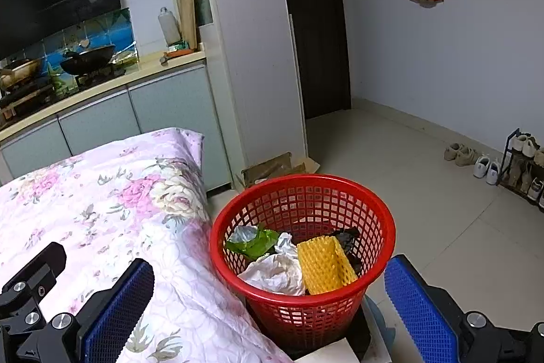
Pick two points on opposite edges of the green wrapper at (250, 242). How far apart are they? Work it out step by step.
True size: about 4.3 cm
Opposite edges: (243, 255), (260, 224)
Size in the image = sqrt((260 - 243)^2 + (255 - 224)^2) = 35 px
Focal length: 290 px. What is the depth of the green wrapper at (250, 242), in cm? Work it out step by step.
Distance = focal length * true size / size in the image = 290 * 4.3 / 35 = 35.6 cm
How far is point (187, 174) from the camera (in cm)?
44.8
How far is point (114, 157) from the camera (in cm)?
53.1
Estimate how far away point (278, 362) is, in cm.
19.8
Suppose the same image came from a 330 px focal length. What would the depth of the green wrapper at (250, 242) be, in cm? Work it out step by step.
Distance = focal length * true size / size in the image = 330 * 4.3 / 35 = 40.5 cm
